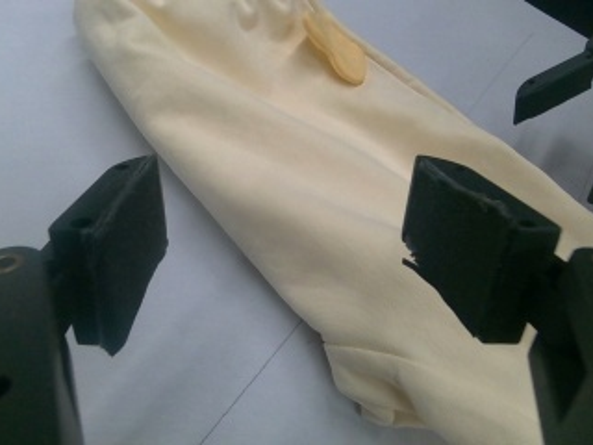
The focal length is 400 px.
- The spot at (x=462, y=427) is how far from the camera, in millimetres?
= 145
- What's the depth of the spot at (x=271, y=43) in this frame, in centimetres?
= 21.8
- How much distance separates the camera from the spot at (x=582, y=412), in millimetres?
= 61
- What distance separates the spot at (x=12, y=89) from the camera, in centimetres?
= 18.5
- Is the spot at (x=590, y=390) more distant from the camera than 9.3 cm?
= No
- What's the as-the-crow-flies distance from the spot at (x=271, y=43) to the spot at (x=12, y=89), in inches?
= 5.3
